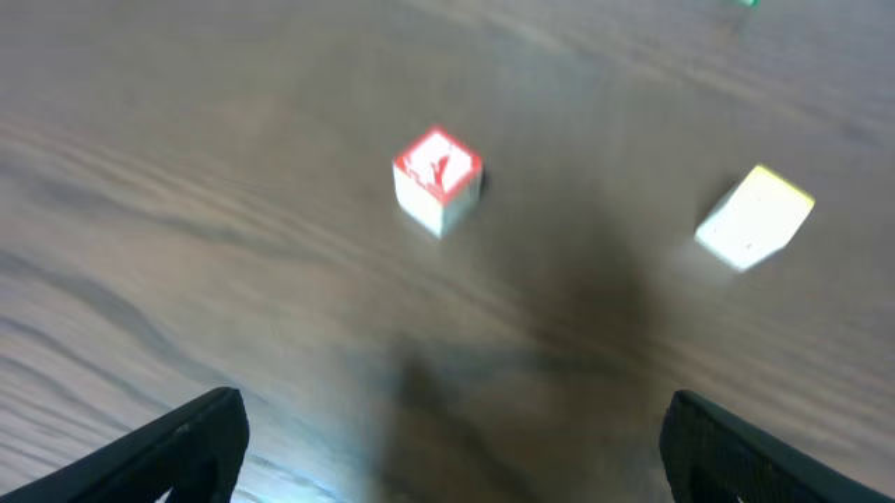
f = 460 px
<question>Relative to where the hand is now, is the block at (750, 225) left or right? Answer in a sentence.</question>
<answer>Pretty sure it's right.</answer>
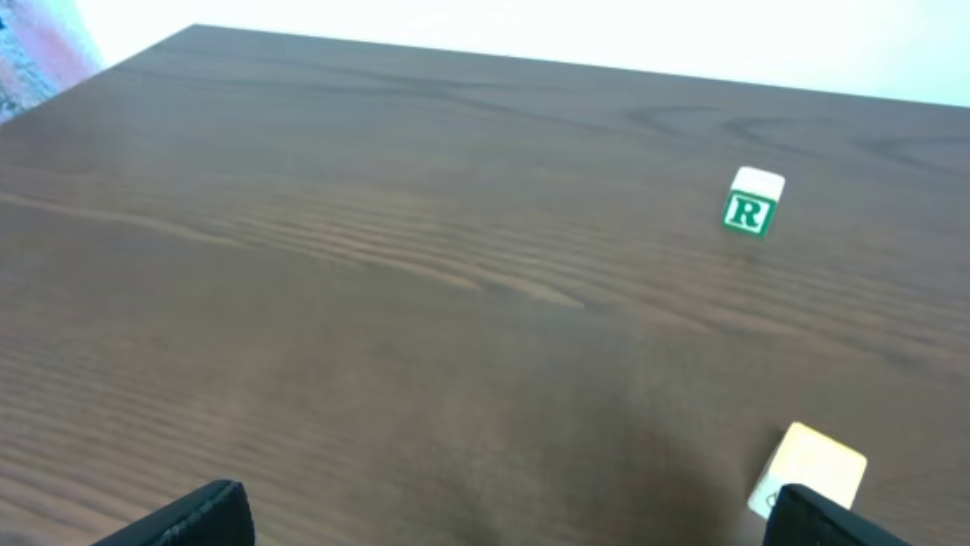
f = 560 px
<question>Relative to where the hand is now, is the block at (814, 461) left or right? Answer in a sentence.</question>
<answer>Pretty sure it's right.</answer>
